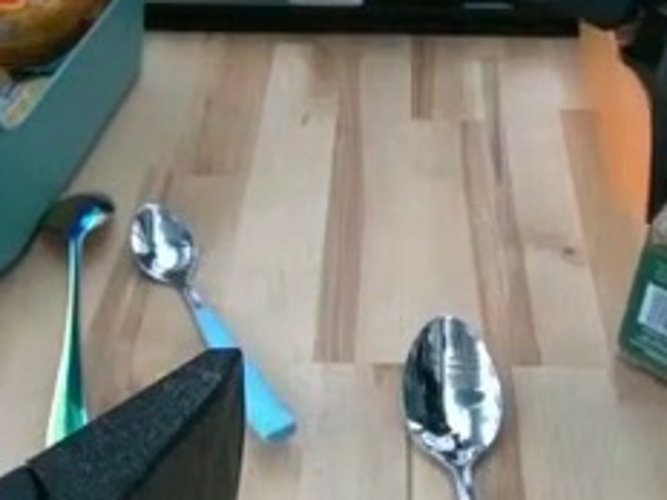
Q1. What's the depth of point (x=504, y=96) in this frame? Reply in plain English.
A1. Looking through the camera, point (x=504, y=96) is about 55.7 centimeters away.

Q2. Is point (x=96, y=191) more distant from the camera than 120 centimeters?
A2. No.

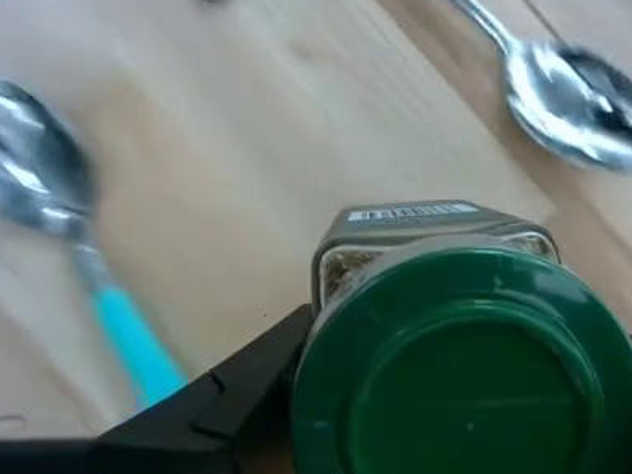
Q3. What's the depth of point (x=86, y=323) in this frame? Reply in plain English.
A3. Looking through the camera, point (x=86, y=323) is about 20.8 centimeters away.

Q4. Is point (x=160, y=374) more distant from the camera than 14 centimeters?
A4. Yes.

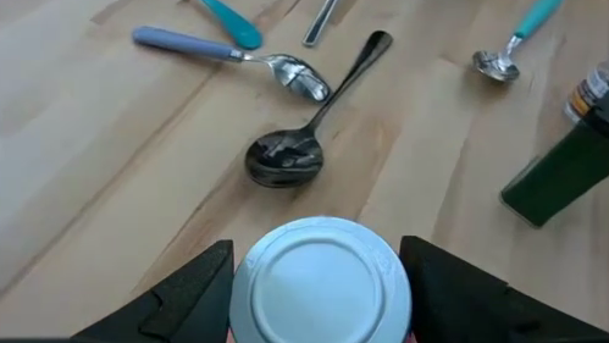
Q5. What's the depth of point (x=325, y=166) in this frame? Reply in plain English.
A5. Looking through the camera, point (x=325, y=166) is about 26.0 centimeters away.

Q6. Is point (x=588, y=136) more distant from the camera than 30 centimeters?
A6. No.

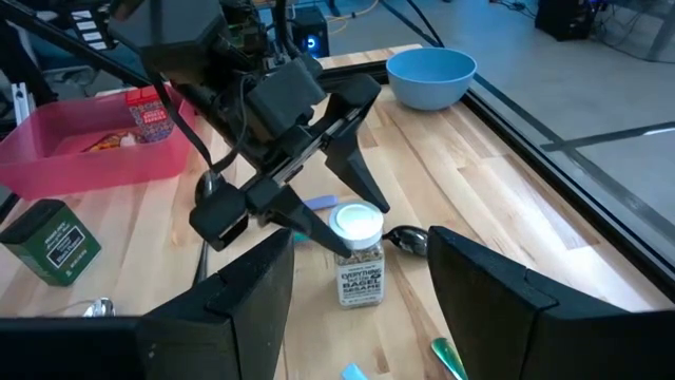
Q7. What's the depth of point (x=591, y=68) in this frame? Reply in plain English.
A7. Looking through the camera, point (x=591, y=68) is about 258.1 centimeters away.

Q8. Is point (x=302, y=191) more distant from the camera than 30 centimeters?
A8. Yes.

